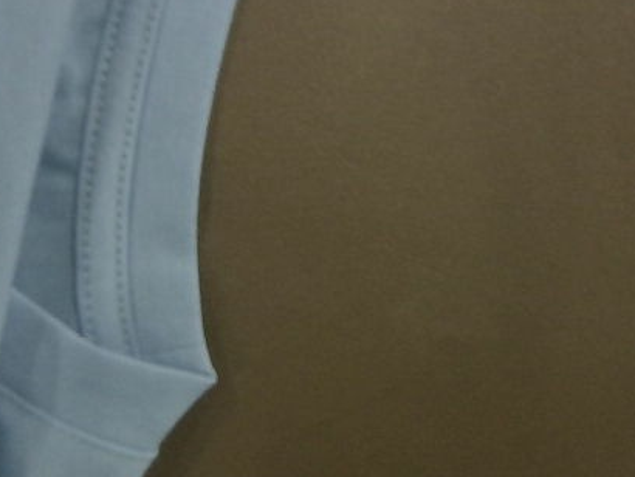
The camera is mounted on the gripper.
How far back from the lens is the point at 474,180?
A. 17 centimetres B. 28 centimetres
A.
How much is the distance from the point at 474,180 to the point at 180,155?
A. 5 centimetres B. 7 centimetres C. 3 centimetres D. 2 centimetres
B.
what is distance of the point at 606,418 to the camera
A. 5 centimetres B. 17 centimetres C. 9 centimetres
B.
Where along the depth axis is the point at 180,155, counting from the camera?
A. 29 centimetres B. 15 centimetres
B.
